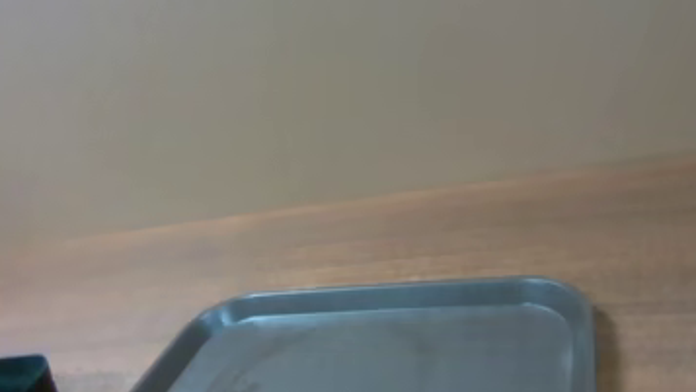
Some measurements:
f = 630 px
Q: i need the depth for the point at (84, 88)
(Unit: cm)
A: 70.2 centimetres
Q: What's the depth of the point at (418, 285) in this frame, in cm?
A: 45.5 centimetres
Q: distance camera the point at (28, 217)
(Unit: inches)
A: 32.1 inches
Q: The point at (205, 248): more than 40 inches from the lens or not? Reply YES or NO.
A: NO
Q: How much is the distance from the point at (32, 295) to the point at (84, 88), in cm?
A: 22.8 centimetres
